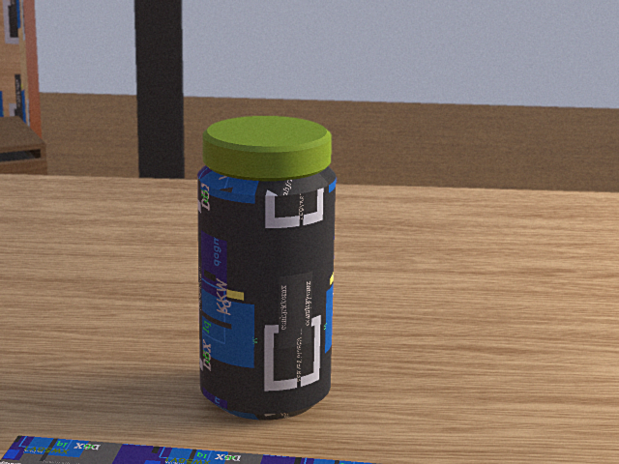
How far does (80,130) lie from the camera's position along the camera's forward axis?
441.6cm

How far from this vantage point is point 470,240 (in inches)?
31.69

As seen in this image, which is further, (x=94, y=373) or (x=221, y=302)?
(x=94, y=373)

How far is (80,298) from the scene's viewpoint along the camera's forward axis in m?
0.703

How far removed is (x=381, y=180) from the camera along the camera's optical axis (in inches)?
154.52

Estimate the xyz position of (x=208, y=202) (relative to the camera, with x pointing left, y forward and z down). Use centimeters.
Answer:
(4.3, 54.5, -1.3)

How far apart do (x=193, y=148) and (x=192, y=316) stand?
11.737 feet

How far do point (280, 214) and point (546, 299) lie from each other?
0.769 ft

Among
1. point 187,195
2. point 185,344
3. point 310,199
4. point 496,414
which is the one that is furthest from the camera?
point 187,195

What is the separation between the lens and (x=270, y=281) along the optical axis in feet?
1.785

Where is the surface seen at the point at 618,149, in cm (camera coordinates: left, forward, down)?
(-103.8, 431.2, -27.8)

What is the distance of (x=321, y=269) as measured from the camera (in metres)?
0.555

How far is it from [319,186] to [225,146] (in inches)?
1.70

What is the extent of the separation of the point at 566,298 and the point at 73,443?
0.337 meters

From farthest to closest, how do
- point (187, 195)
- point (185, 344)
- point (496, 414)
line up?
point (187, 195)
point (185, 344)
point (496, 414)

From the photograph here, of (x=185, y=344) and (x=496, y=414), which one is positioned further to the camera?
(x=185, y=344)

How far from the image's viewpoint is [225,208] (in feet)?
1.766

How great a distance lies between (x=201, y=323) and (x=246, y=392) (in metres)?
0.037

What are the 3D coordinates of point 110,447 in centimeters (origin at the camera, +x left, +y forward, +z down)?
(7.3, 47.1, 7.9)

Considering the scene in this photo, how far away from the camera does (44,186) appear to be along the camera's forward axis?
2.942 feet

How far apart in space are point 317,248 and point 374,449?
0.089 m

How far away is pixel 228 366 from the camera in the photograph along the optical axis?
0.562 meters
